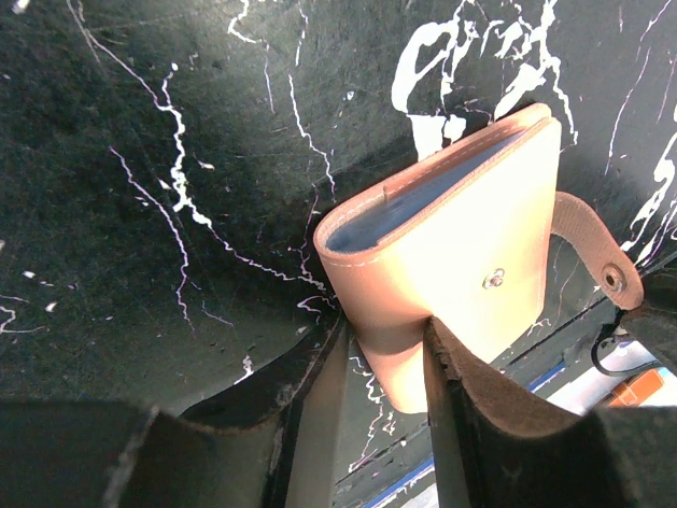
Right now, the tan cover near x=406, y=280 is 1.3 inches from the gripper tips.
